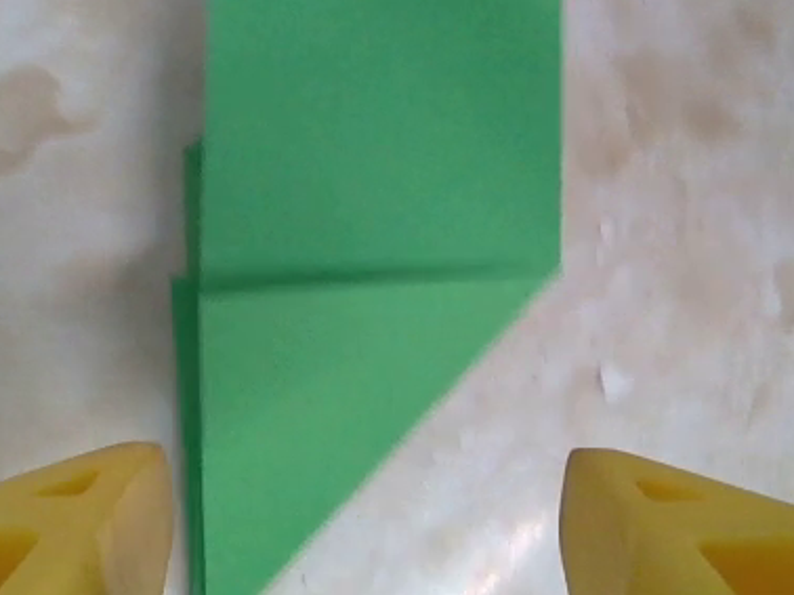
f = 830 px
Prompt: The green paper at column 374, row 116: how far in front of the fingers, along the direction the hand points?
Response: 13.5 centimeters

